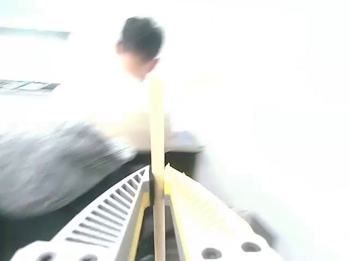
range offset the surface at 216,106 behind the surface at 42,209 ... 1020mm
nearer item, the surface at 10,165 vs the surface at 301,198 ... the surface at 10,165
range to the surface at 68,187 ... 413mm
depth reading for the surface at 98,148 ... 402mm
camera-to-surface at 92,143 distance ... 395mm
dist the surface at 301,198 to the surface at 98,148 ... 864mm
